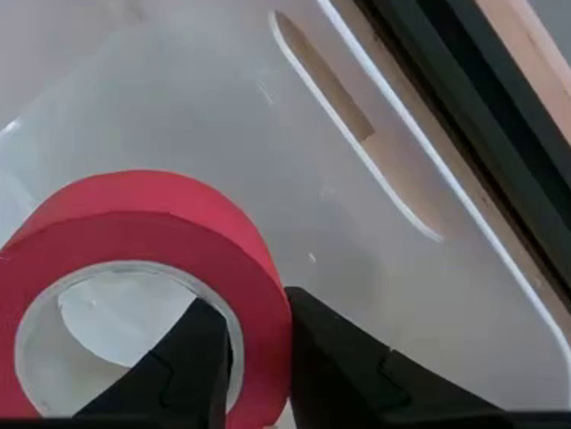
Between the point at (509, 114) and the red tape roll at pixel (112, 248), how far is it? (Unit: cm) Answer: ~12.2 centimeters
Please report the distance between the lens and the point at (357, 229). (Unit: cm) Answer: ~16.4 centimeters
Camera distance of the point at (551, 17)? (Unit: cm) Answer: ~15.8 centimeters
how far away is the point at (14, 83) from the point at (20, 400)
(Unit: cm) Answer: ~9.1 centimeters
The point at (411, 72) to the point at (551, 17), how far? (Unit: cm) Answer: ~4.4 centimeters
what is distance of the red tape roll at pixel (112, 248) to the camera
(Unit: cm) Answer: ~8.4 centimeters
